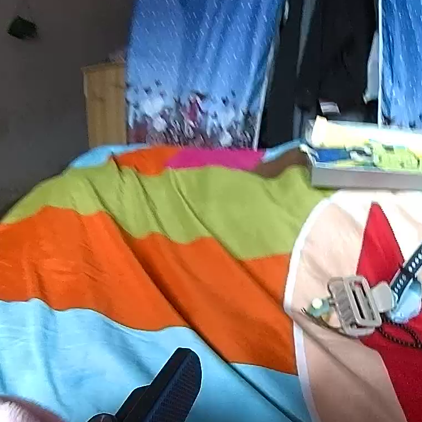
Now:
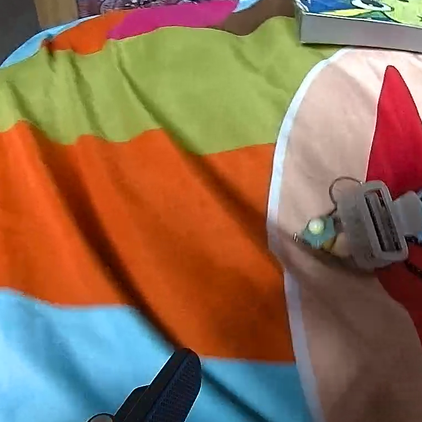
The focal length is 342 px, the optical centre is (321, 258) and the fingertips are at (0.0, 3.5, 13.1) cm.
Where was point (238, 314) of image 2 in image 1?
[263, 343]
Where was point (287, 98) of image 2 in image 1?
[299, 224]
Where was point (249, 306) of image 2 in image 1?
[271, 339]
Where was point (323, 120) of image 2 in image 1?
[325, 241]
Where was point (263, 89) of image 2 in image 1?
[284, 218]
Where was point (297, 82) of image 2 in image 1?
[307, 213]
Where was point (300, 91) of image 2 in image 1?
[309, 220]
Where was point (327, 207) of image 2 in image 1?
[325, 295]
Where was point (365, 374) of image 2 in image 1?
[350, 394]
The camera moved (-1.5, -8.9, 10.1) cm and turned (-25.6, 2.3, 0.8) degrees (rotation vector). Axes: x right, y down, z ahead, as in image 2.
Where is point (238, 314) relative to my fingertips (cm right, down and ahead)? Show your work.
In image 1: (263, 343)
Lens distortion: small
Without the rotation = (263, 343) rotated by (25.6, -2.3, -0.8) degrees = (249, 188)
Parallax in y = 188 - 314 = -126 px
Pixels from centre = 188 - 258 = -70 px
Depth = (focal length · move down - pixels from centre · move ahead) / parallax = (342 · (-8.9) - (-70) · 10.1) / (-126) = (-3043.8 - (-707)) / (-126) = -2336.8 / (-126) = 18.5 cm
Right of the camera = (x - centre x) · depth / focal length = (238 - 321) · 18.5 / 342 = -4.5 cm
Down from the camera = (y - centre y) · depth / focal length = (314 - 258) · 18.5 / 342 = 3.0 cm
Offset = (right, down, depth) - fingertips = (-4.5, 3.0, 18.5) - (0.0, 3.5, 13.1) = (-4.5, -0.5, 5.4) cm
Between the fingers? no
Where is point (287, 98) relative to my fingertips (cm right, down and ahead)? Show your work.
In image 1: (299, 224)
Lens distortion: too large to triangulate
Estimated depth ≈ 28.4 cm
Right of the camera ≈ -3.1 cm
Down from the camera ≈ -14.5 cm
Offset = (right, down, depth) - fingertips = (-3.1, -14.5, 28.4) - (0.0, 3.5, 13.1) = (-3.1, -18.0, 15.3) cm
Between the fingers? no
